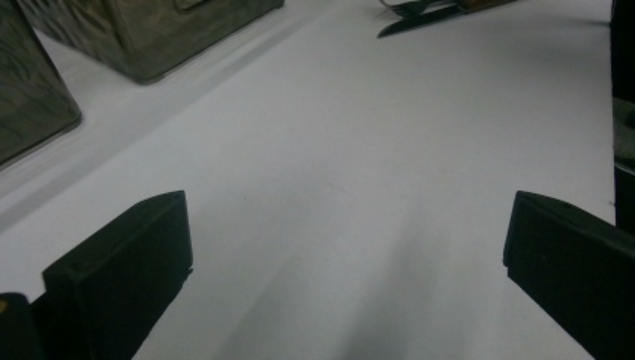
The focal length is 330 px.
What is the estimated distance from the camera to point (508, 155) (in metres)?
0.189

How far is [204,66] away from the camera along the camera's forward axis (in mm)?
212

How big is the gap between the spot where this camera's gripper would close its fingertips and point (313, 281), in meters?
0.040

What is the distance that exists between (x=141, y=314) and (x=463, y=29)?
1.023 ft

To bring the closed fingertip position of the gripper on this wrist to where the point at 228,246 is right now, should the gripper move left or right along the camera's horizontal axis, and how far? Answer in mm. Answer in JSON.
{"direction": "left", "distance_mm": 47}

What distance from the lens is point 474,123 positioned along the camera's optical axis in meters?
0.204

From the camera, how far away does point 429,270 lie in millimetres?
140

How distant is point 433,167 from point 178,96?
152mm

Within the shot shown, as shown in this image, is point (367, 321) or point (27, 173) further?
point (27, 173)

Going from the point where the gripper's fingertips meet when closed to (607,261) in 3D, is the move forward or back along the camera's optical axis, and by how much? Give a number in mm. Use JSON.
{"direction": "back", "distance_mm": 55}

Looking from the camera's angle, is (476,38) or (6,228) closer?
(6,228)

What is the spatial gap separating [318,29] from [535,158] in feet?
0.586

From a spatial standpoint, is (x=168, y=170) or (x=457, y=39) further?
(x=457, y=39)

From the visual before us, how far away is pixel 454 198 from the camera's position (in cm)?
16.5

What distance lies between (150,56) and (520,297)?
22.5 centimetres

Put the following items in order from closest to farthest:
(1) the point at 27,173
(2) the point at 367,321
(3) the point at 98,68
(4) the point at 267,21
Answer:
(2) the point at 367,321 → (1) the point at 27,173 → (3) the point at 98,68 → (4) the point at 267,21

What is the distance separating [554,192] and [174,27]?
23.5 centimetres

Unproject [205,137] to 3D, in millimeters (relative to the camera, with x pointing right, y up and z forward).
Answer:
(-60, 23, 174)

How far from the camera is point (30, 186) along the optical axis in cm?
14.6

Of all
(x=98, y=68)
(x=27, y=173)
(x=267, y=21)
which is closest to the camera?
(x=27, y=173)

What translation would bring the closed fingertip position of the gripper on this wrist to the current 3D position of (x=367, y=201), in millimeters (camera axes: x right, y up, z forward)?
(15, -3, 46)

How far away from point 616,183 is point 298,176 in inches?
7.09

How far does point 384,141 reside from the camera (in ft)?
0.609

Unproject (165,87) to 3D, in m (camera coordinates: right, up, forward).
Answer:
(-0.092, 0.056, 0.196)

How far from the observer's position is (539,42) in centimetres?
27.9

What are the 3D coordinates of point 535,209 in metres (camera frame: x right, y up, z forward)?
(0.048, -0.006, 0.071)

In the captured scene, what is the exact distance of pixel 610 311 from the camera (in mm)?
59
